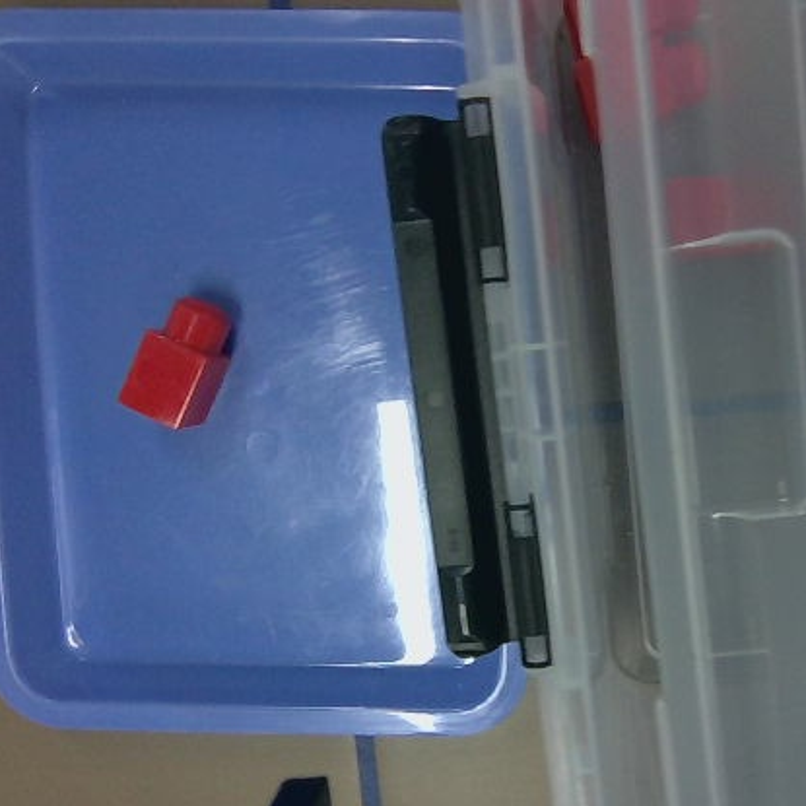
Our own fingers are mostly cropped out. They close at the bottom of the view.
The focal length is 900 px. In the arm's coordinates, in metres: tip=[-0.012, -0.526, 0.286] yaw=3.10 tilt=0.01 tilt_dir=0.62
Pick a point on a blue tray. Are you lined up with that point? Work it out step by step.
Blue tray: pixel (226, 573)
Going straight down, the gripper lands at: (577, 608)
Error right in the picture ≈ -0.173 m
Error up in the picture ≈ -0.028 m, ignoring height (the point only appears above the landing spot because of the viewpoint)
Picture right, in the arm's axes = (cos(yaw), sin(yaw)) = (cos(3.10), sin(3.10)) = (-0.999, 0.042)
Picture up, in the arm's axes = (-sin(yaw), cos(yaw)) = (-0.042, -0.999)
Move = error right · picture right + error up · picture up = -0.173 · (-0.999, 0.042) + (-0.028) · (-0.042, -0.999) = (0.174, 0.021) m
Goal = tip + move = (-0.012, -0.526) + (0.174, 0.021) = (0.162, -0.505) m
Distance to move = √(0.174² + 0.021²) = 0.175 m
Lined up (within 0.02 m)? 0.175 ≥ 0.02, so no
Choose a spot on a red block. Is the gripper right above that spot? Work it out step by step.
Red block: pixel (179, 368)
Going straight down, the gripper lands at: (577, 608)
Error right in the picture ≈ -0.176 m
Error up in the picture ≈ 0.076 m
Picture right, in the arm's axes = (cos(yaw), sin(yaw)) = (cos(3.10), sin(3.10)) = (-0.999, 0.042)
Picture up, in the arm's axes = (-sin(yaw), cos(yaw)) = (-0.042, -0.999)
Move = error right · picture right + error up · picture up = -0.176 · (-0.999, 0.042) + 0.076 · (-0.042, -0.999) = (0.173, -0.083) m
Goal = tip + move = (-0.012, -0.526) + (0.173, -0.083) = (0.161, -0.609) m
Distance to move = √(0.173² + (-0.083)²) = 0.192 m
Lined up (within 0.02 m)? 0.192 ≥ 0.02, so no
